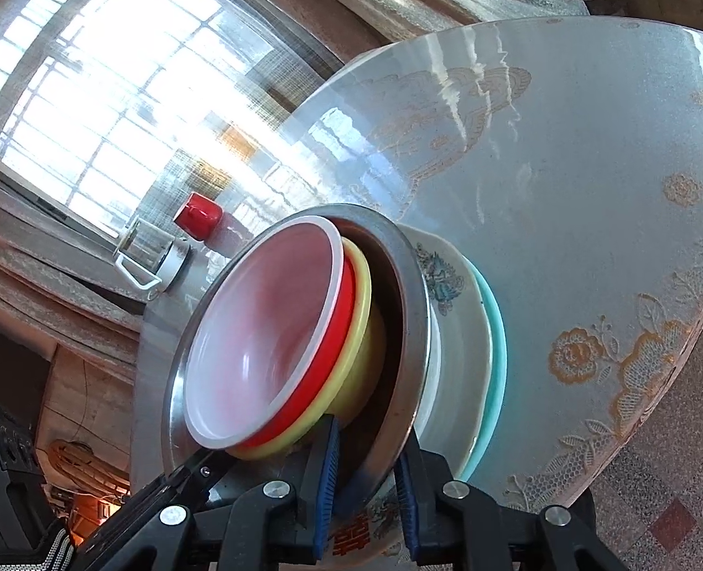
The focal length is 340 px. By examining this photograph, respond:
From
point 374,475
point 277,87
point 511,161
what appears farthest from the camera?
point 277,87

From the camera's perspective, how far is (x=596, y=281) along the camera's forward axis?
14.6 centimetres

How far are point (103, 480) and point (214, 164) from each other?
5.661 feet

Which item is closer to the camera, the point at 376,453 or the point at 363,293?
the point at 376,453

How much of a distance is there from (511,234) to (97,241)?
4.129ft

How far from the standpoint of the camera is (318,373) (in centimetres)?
10.6

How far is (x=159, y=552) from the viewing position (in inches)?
1.80

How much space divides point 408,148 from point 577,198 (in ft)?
0.660

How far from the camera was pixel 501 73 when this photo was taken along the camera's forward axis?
31.1 centimetres

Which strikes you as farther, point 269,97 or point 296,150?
point 269,97

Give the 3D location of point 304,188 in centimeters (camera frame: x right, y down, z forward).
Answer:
(-6.6, -13.8, 46.5)

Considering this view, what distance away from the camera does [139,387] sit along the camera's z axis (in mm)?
584

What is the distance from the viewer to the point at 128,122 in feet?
3.570

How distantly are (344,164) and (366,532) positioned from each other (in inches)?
15.87

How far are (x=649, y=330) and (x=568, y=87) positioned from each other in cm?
24.8

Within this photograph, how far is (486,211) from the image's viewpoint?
0.732ft

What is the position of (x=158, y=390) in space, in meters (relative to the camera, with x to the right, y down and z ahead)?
(-0.325, 0.165, 0.481)

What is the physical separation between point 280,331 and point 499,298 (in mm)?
125

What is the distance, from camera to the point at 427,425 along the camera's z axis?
5.13 inches

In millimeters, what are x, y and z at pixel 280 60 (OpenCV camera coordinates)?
(-250, -804, 991)

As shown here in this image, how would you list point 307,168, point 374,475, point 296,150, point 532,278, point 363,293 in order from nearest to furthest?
point 374,475 < point 363,293 < point 532,278 < point 307,168 < point 296,150

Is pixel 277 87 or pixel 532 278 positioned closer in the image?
pixel 532 278

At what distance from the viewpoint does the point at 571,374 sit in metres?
0.133
